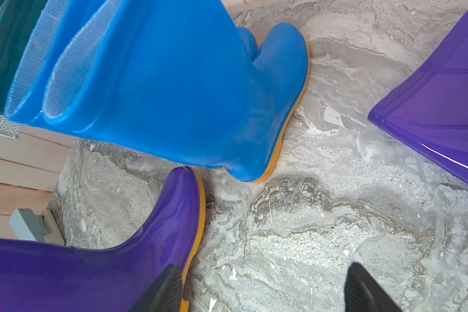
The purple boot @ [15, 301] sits 259 millimeters from the gripper's fingertips.
